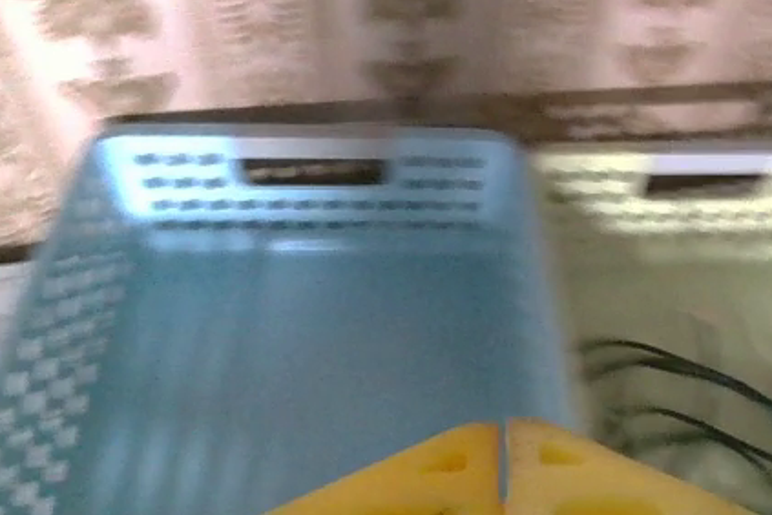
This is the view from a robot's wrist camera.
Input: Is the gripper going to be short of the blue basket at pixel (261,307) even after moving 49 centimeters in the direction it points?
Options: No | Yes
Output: No
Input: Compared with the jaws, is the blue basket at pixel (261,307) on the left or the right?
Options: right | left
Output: left
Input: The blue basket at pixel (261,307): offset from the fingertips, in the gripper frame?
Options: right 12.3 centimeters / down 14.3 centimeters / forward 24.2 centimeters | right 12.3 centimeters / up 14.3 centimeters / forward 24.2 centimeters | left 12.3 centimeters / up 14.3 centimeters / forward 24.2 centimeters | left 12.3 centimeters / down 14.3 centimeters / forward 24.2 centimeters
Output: left 12.3 centimeters / down 14.3 centimeters / forward 24.2 centimeters
